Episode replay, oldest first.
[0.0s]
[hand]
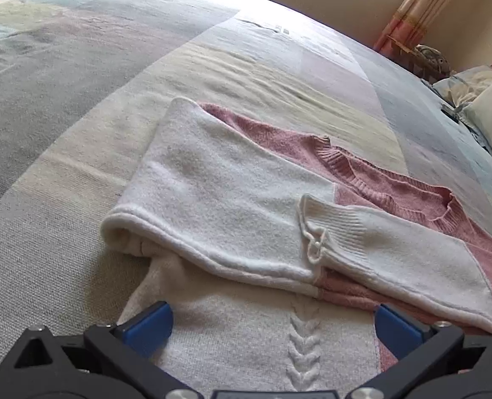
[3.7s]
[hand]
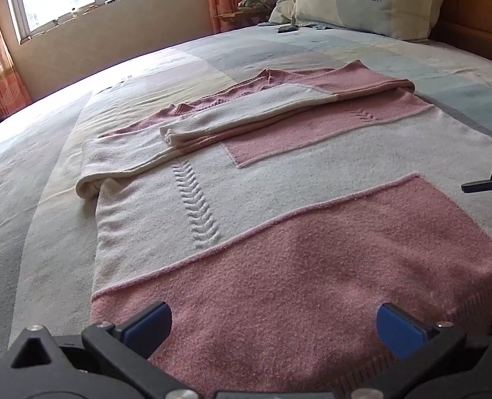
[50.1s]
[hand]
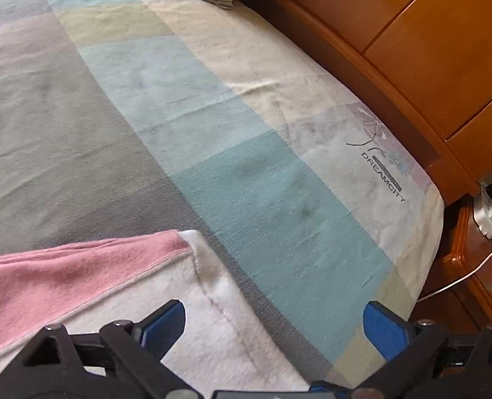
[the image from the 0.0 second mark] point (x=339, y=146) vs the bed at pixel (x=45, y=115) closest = bed at pixel (x=45, y=115)
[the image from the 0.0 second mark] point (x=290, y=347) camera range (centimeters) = 15.4
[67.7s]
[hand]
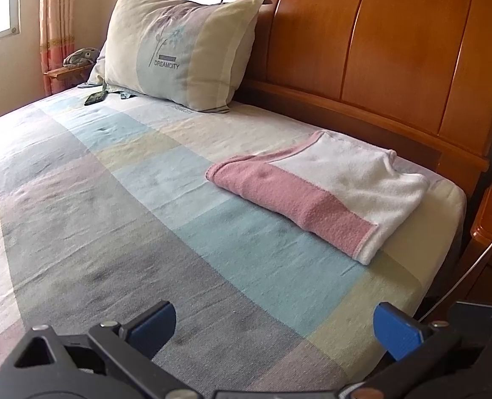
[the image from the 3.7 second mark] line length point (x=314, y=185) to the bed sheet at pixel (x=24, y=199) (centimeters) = 40.3
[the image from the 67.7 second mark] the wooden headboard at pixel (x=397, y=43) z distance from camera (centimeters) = 57.0
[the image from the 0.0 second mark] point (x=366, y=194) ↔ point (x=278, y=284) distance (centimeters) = 16.0
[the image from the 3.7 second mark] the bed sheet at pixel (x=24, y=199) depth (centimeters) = 38.2
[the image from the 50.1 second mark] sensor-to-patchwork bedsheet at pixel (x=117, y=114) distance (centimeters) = 30.6
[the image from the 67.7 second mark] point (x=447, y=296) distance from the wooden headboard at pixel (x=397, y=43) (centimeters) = 53.1
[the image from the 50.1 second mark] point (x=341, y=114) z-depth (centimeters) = 52.5
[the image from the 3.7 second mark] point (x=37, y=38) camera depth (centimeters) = 186.0
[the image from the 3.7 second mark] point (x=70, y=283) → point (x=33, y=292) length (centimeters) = 4.7
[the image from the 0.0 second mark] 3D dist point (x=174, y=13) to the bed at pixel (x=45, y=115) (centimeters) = 41.5
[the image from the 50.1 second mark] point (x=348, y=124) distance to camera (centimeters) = 51.4
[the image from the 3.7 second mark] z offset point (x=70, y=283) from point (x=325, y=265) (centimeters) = 3.1
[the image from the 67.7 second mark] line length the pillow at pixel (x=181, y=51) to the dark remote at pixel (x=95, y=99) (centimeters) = 50.0
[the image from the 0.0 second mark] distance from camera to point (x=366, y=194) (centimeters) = 29.1
